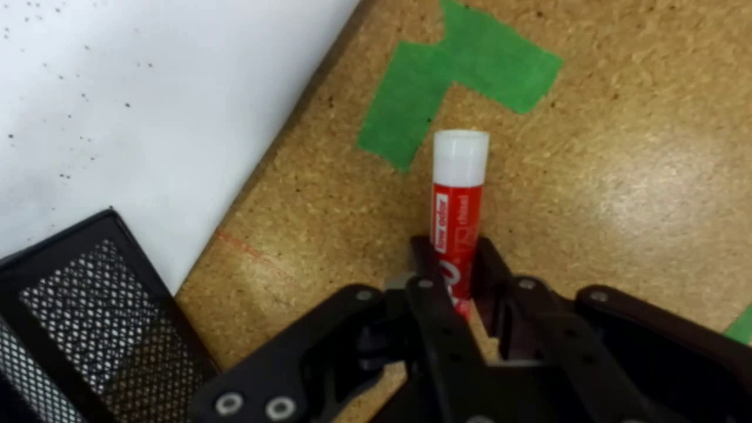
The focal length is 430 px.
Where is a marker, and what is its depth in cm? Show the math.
Pixel: (458, 215)
Edge pixels: (431, 221), (478, 225)
Span in the image = sqrt((478 - 431)^2 + (225 - 221)^2) = 47 px
Real span ≈ 1.6 cm
Distance = focal length * real span / span in the image = 430 * 1.6 / 47 = 14.6 cm
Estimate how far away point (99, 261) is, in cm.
15.4
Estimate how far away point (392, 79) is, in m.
0.146
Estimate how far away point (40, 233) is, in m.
0.169
